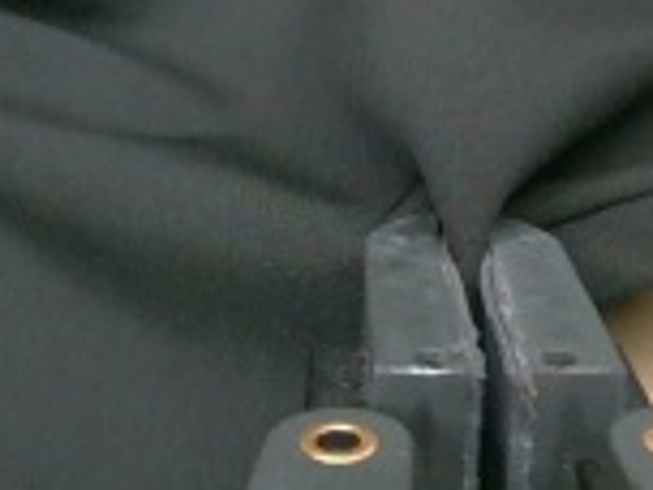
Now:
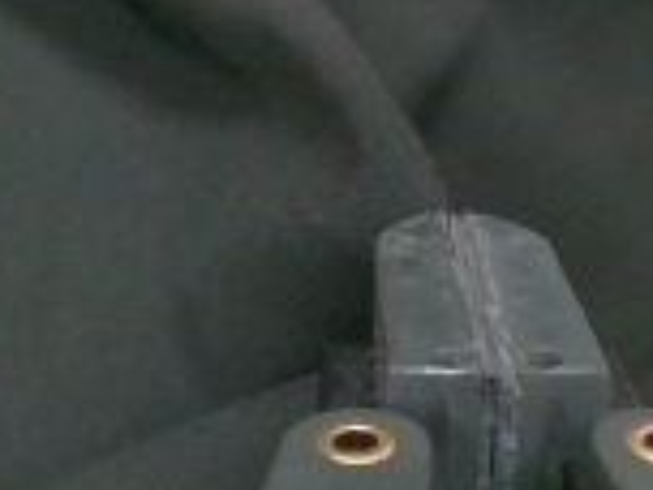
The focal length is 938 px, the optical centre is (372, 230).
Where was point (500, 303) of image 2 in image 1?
moved
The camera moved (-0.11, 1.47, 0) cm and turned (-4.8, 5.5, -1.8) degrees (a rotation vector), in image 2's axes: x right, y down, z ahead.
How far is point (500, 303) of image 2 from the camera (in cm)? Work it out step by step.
In image 1: it moved, so can't triangulate
Depth by eye ≈ 8.9 cm
